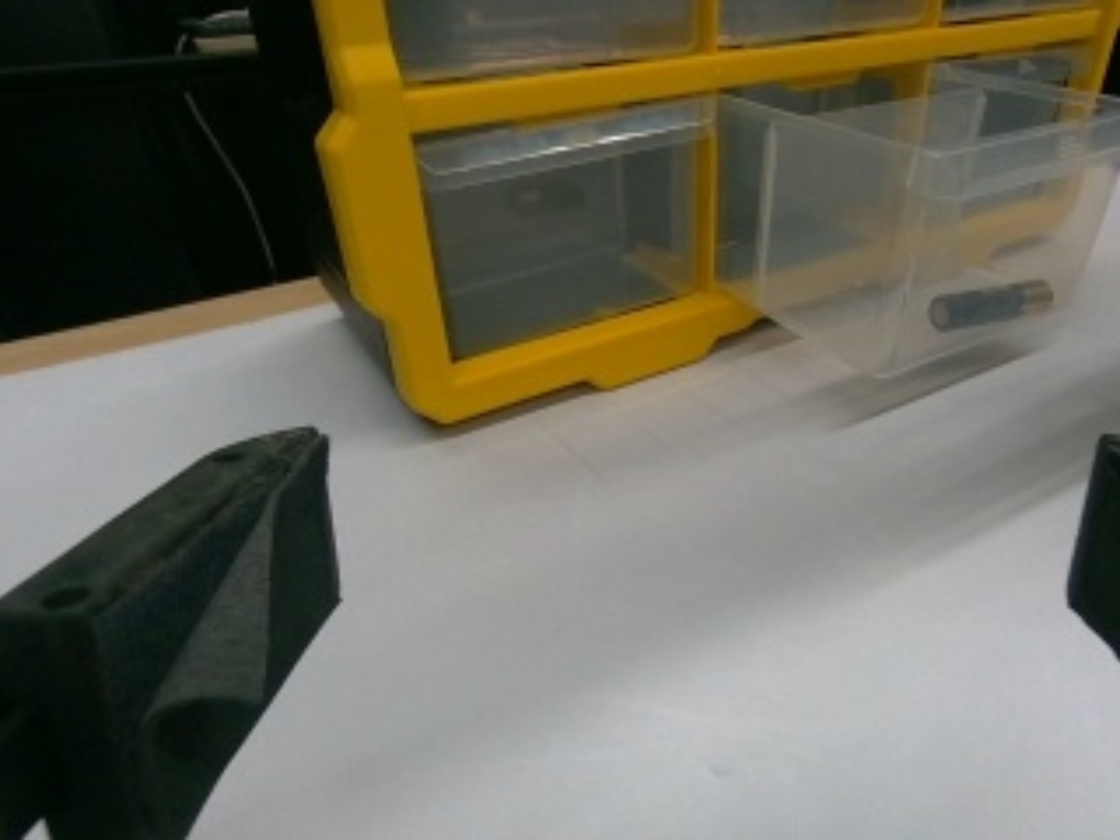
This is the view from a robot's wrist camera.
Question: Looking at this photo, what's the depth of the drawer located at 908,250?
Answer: approximately 9.6 in

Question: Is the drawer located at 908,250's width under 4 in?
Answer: no

